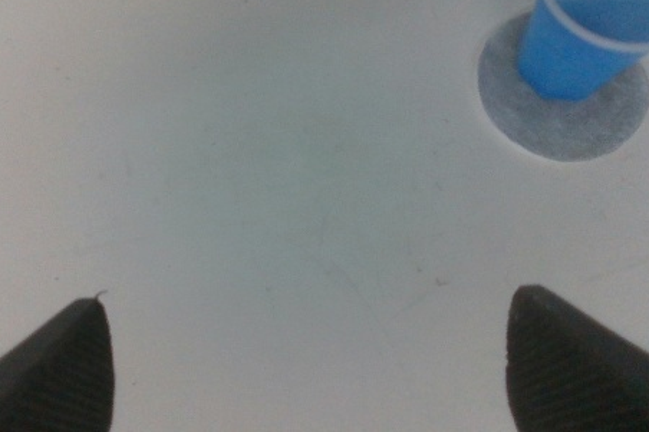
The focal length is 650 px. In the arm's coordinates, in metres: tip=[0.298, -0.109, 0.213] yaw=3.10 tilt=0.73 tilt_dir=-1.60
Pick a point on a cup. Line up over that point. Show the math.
Cup: pixel (606, 3)
Spot straight below the gripper: (311, 379)
Offset right in the image ≈ 0.145 m
Offset up in the image ≈ 0.159 m
Image right, in the arm's axes = (cos(yaw), sin(yaw)) = (cos(3.10), sin(3.10)) = (-0.999, 0.042)
Image up, in the arm's axes = (-sin(yaw), cos(yaw)) = (-0.042, -0.999)
Move = offset right * image right + offset up * image up = 0.145 * (-0.999, 0.042) + 0.159 * (-0.042, -0.999) = (-0.152, -0.153) m
New position = tip + move = (0.298, -0.109) + (-0.152, -0.153) = (0.146, -0.262) m
Length of the move = sqrt((-0.152)^2 + (-0.153)^2) = 0.216 m
Lined up before moving (within 0.02 m)? 0.216 >= 0.02, so no
